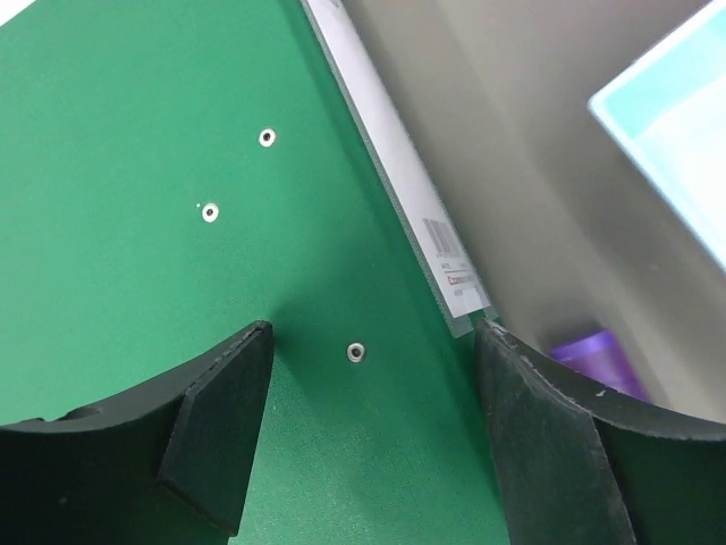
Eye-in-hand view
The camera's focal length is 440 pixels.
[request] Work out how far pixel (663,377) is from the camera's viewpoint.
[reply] about 17 centimetres
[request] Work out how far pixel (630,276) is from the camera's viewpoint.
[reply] about 18 centimetres
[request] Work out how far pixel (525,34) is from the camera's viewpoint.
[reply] about 19 centimetres
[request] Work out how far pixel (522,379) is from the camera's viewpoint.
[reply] about 10 centimetres
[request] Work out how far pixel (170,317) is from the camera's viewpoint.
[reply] about 16 centimetres
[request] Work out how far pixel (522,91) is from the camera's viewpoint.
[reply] about 19 centimetres
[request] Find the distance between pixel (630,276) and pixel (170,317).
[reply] about 18 centimetres
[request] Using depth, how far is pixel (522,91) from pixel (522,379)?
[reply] about 15 centimetres
